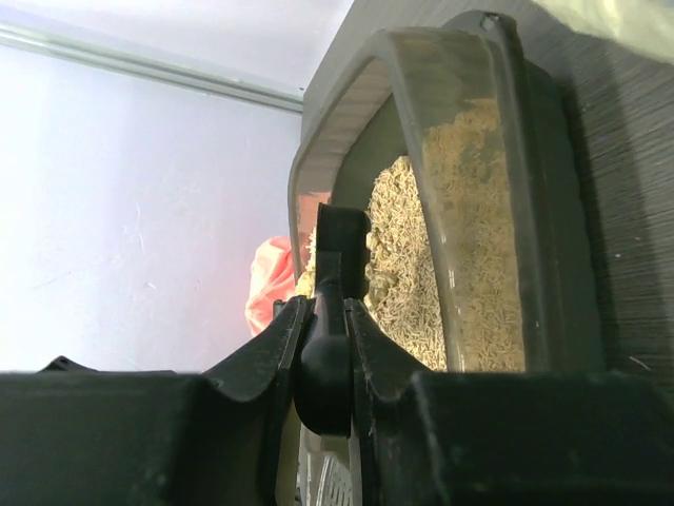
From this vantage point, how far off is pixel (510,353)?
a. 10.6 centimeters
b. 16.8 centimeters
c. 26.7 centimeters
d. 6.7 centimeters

b

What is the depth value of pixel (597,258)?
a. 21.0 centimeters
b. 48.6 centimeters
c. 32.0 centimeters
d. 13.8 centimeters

a

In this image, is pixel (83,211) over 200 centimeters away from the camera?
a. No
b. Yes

a

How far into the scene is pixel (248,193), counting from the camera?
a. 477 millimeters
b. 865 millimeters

b

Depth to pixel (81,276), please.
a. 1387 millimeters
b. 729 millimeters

b

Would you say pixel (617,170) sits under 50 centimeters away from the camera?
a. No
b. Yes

b

